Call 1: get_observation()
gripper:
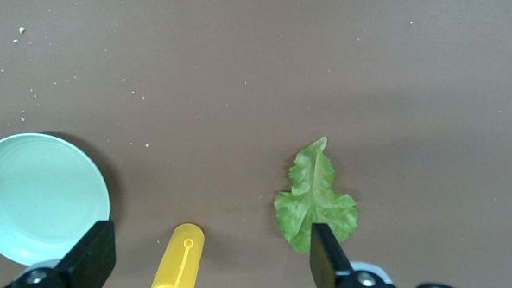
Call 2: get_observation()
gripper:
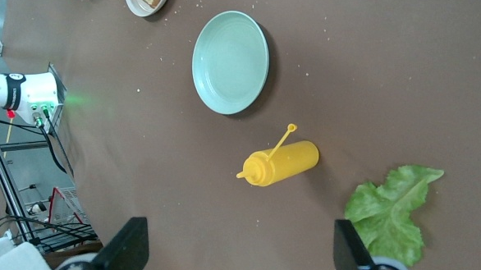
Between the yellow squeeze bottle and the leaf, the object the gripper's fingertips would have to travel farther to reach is the leaf.
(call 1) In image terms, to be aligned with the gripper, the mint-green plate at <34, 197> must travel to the right.
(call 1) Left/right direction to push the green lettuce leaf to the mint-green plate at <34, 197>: left.
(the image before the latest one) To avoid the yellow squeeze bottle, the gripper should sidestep right.
